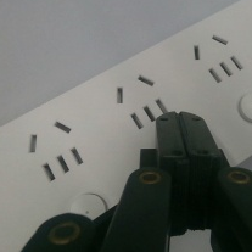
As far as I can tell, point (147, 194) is 65 millimeters from the camera.
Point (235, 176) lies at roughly 69 millimeters from the camera.
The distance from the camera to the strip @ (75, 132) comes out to 117 millimeters.
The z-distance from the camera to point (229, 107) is 115 millimeters.
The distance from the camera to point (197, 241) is 125 millimeters.
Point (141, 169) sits 75 millimeters from the camera.
